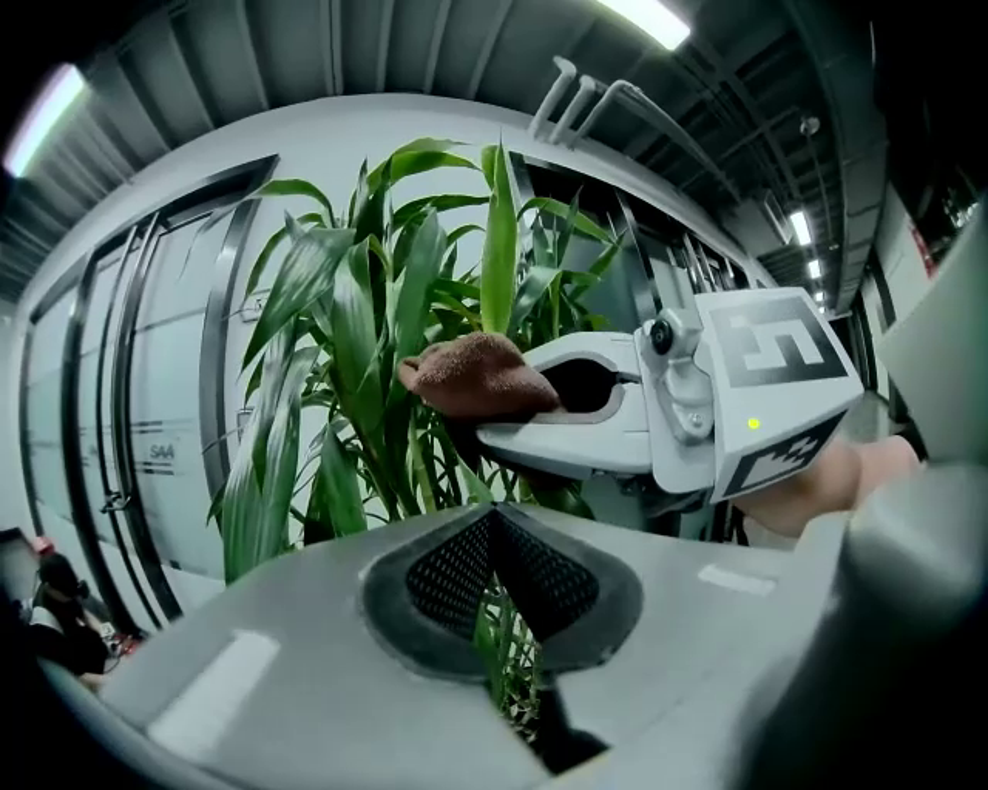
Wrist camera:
(1) The brown cloth: how long?
Solution: It comes to about 2.6 in.
(2) So how far is the glossy blade-shaped leaf at pixel [499, 261] from the brown cloth at pixel [471, 377]?
Solution: Estimated: 4.5 in.
(3) What's the distance to the glossy blade-shaped leaf at pixel [499, 261] from the camera position?
Solution: It's roughly 6.7 in from the lens.
